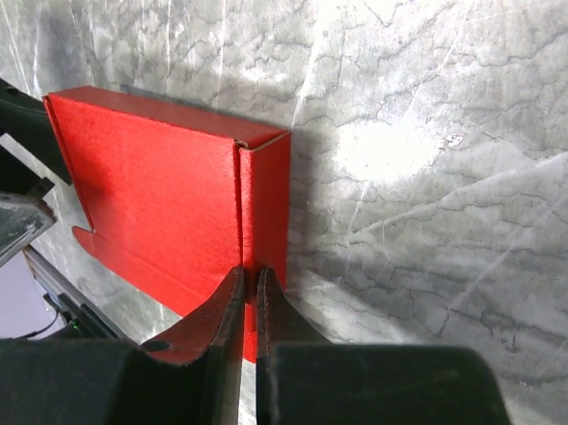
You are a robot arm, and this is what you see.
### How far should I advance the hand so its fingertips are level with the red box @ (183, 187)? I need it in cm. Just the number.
2.4

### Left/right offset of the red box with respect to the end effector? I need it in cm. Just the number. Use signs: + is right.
-2.7

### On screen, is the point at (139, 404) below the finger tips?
yes

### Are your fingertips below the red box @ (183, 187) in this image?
yes

